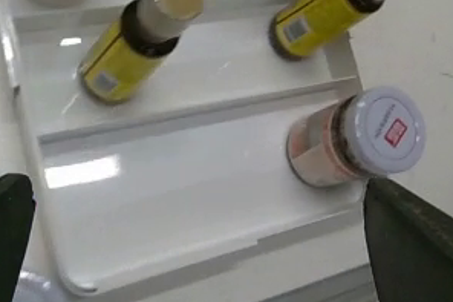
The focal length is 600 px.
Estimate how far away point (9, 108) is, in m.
0.41
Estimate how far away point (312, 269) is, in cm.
47.9
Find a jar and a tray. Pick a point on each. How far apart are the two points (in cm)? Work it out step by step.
Jar: pixel (369, 135), depth ≈ 40.6 cm
Tray: pixel (158, 184), depth ≈ 43.9 cm
Difference across the image ≈ 15.0 cm
Depth difference = 43.9 - 40.6 = 3.3 cm
Straight-line distance = sqrt(difference across the image^2 + depth difference^2) = sqrt(15.0^2 + 3.3^2) = 15.4 cm
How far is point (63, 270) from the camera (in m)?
0.39
